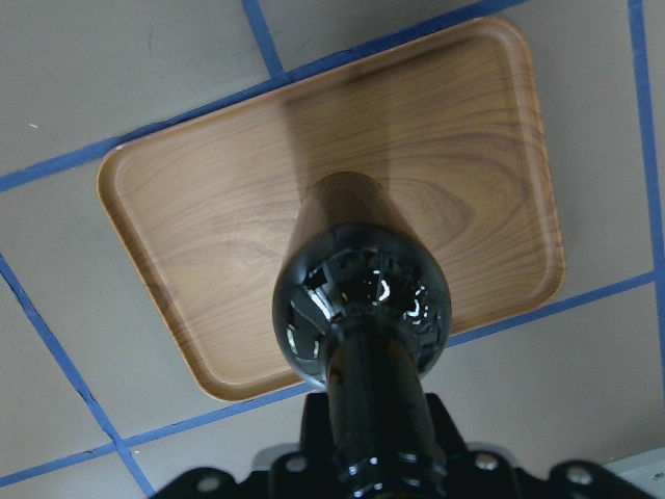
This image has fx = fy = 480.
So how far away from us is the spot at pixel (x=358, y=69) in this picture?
About 32.0 centimeters
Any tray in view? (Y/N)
Y
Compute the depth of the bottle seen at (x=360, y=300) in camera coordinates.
About 17.4 centimeters
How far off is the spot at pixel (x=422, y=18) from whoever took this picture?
About 31.1 centimeters
